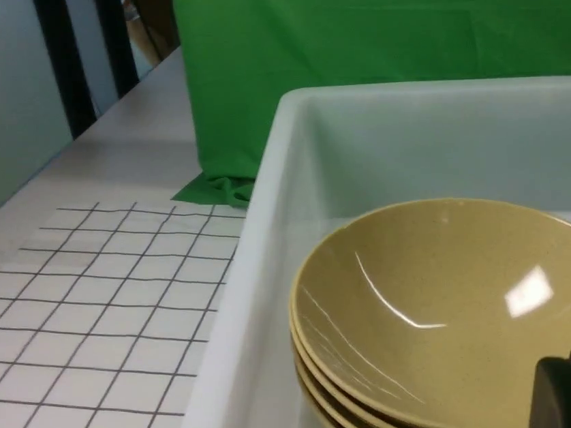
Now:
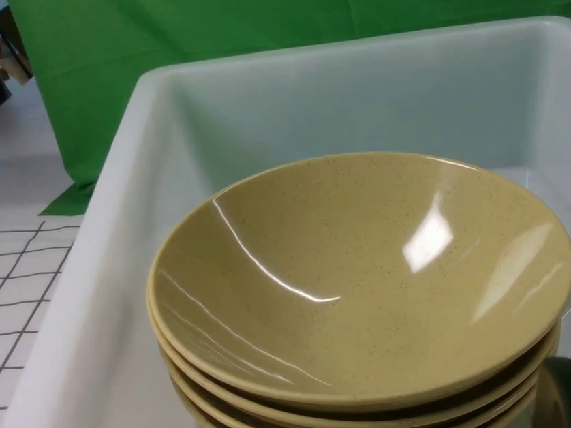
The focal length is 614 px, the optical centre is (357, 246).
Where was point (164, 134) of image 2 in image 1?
[298, 152]
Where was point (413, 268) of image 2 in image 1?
[513, 313]
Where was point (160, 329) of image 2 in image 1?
[301, 339]
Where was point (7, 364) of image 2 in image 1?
[143, 334]
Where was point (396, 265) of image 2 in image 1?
[494, 304]
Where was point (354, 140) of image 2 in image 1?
[461, 172]
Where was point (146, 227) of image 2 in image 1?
[283, 241]
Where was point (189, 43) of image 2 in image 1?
[324, 66]
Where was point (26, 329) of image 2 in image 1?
[160, 304]
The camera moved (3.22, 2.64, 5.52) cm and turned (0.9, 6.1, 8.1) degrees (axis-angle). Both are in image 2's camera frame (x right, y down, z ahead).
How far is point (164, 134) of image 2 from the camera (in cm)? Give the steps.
In image 1: (298, 152)
Lens distortion: small
With the camera's turn undone = (298, 152) rotated by (-0.9, -6.1, -8.1) degrees = (219, 174)
Shift in x = 219 - 164 = 55 px
Pixels from centre = 219 - 357 = -138 px
Depth = (focal length × move right - pixels from centre × move ahead) / shift = (614 × 3.22 - (-138) × 5.52) / 55 = (1977.08 - (-761.76)) / 55 = 2738.84 / 55 = 49.8 cm
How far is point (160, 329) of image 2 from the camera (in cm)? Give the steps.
In image 1: (301, 339)
Lens distortion: small
With the camera's turn undone = (301, 339) rotated by (-0.9, -6.1, -8.1) degrees = (249, 362)
Shift in x = 249 - 160 = 89 px
Pixels from centre = 249 - 357 = -108 px
Depth = (focal length × move right - pixels from centre × move ahead) / shift = (614 × 3.22 - (-108) × 5.52) / 89 = (1977.08 - (-596.16)) / 89 = 2573.24 / 89 = 28.9 cm
